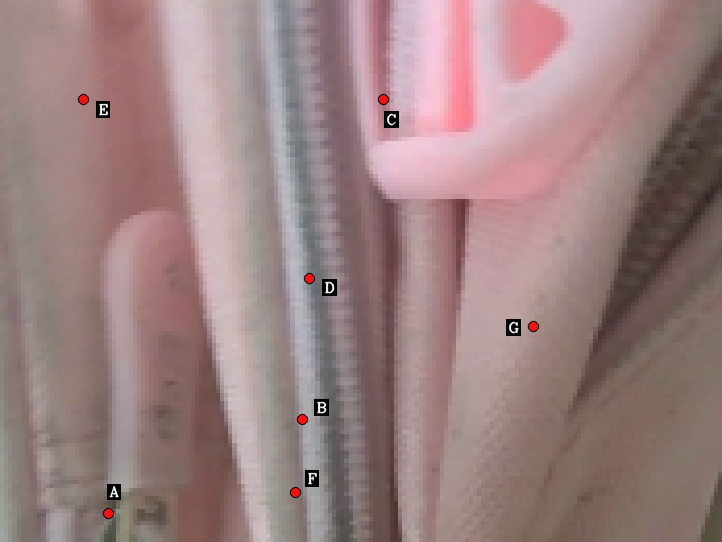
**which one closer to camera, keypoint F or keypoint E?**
Keypoint F

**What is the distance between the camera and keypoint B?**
9.0 cm

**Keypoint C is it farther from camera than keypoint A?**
No

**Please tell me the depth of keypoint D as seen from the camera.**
8.7 cm

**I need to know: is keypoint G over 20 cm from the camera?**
No

